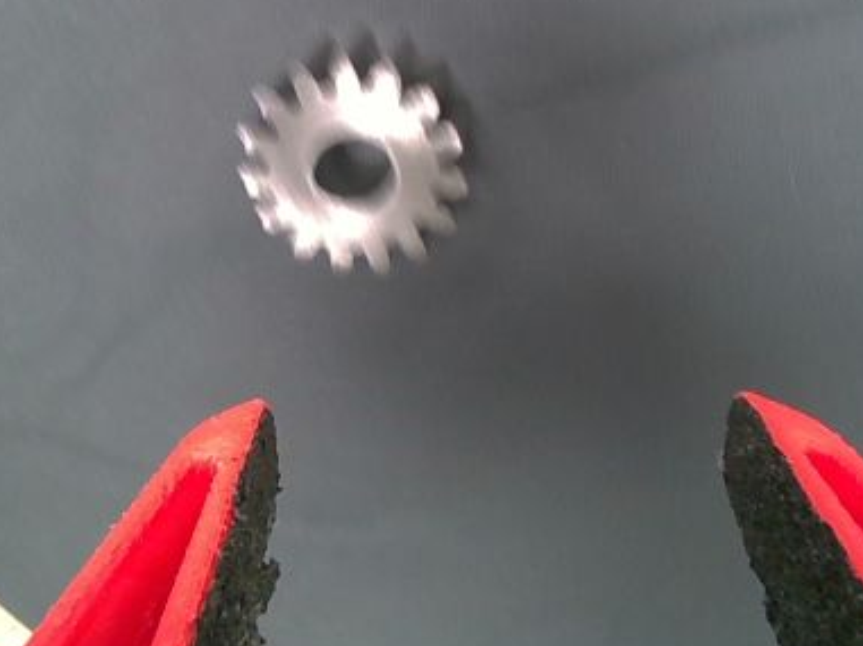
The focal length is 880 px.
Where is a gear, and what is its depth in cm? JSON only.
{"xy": [379, 123], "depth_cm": 15.7}
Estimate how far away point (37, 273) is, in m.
0.204
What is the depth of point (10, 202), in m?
0.196
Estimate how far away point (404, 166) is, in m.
0.159
